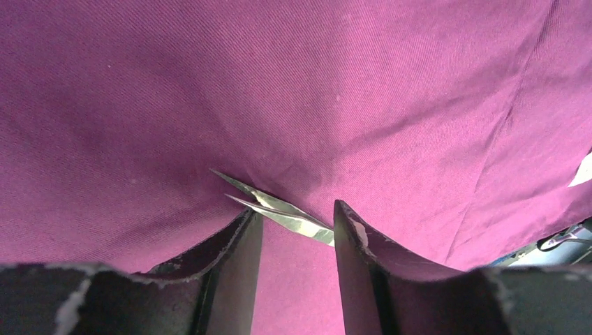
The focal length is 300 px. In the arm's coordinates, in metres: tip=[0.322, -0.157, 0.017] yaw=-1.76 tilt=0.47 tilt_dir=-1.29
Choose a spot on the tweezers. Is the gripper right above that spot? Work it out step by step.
Tweezers: pixel (272, 207)
Where the gripper would land: (292, 198)
Offset right in the image ≈ -0.013 m
Offset up in the image ≈ 0.002 m
Image right, in the arm's axes = (cos(yaw), sin(yaw)) = (cos(-1.76), sin(-1.76)) = (-0.188, -0.982)
Image up, in the arm's axes = (-sin(yaw), cos(yaw)) = (0.982, -0.188)
Move = offset right * image right + offset up * image up = -0.013 * (-0.188, -0.982) + 0.002 * (0.982, -0.188) = (0.004, 0.012) m
Goal = tip + move = (0.322, -0.157) + (0.004, 0.012) = (0.326, -0.145) m
Length of the move = sqrt(0.004^2 + 0.012^2) = 0.013 m
Lined up (within 0.02 m)? 0.013 < 0.02, so yes
